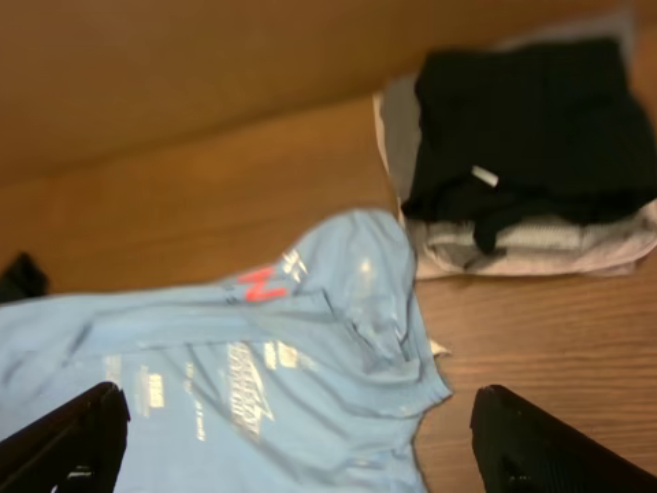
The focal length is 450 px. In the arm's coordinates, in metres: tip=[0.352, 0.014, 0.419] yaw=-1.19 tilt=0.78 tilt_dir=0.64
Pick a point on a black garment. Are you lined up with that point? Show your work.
Black garment: pixel (535, 117)
Where the gripper would land if lowered vertically: (397, 396)
Error right in the image ≈ 0.152 m
Error up in the image ≈ 0.250 m
Image right, in the arm's axes = (cos(yaw), sin(yaw)) = (cos(-1.19), sin(-1.19)) = (0.372, -0.928)
Image up, in the arm's axes = (-sin(yaw), cos(yaw)) = (0.928, 0.372)
Move = error right × image right + error up × image up = 0.152 × (0.372, -0.928) + 0.250 × (0.928, 0.372) = (0.289, -0.048) m
Target = tip + move = (0.352, 0.014) + (0.289, -0.048) = (0.641, -0.034) m
Length of the move = √(0.289² + (-0.048)²) = 0.293 m
Lined up (within 0.02 m)? 0.293 ≥ 0.02, so no
